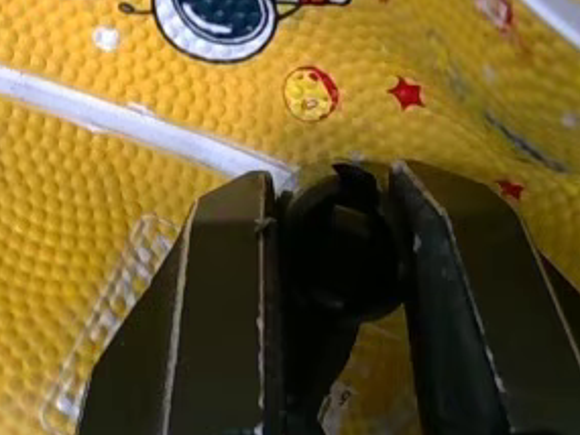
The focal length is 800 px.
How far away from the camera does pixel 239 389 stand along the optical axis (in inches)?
2.50

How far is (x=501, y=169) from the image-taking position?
9.4cm

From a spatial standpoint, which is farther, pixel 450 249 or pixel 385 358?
pixel 385 358

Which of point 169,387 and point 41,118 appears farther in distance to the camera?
point 41,118

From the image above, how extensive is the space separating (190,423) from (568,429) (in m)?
0.028

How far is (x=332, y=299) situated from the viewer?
92mm

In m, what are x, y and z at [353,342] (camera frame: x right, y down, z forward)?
(0.008, 0.015, 0.098)

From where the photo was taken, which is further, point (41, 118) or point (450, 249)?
point (41, 118)

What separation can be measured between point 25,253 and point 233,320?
45 millimetres

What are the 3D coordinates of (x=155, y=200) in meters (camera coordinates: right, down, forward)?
(-0.018, -0.002, 0.105)

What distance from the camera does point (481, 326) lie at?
6.9 cm

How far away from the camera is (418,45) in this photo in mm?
89

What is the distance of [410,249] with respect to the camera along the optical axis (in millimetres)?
91

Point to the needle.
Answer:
(336, 244)

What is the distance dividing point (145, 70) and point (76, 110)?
11mm

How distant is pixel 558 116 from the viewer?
2.85 inches

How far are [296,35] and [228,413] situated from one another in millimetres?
50

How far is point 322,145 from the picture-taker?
0.102 meters
